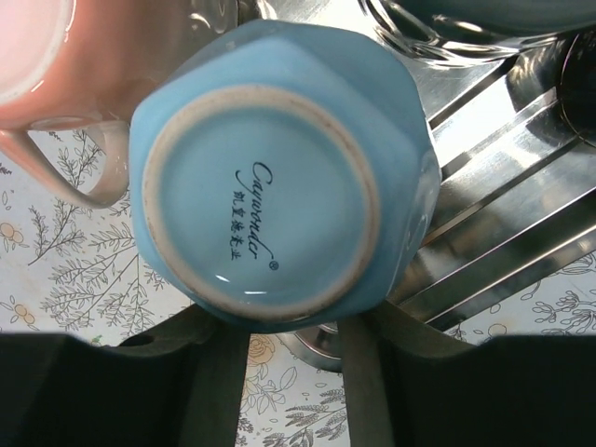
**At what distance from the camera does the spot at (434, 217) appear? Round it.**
Approx. 18 cm.

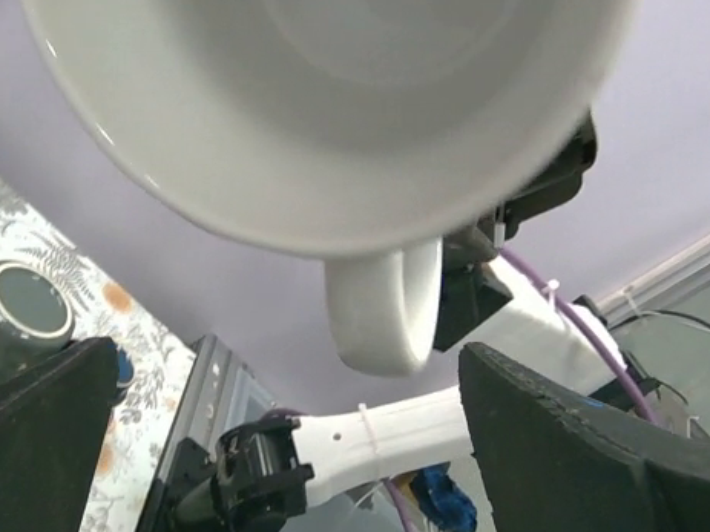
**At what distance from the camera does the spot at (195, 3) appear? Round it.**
Approx. 11 cm.

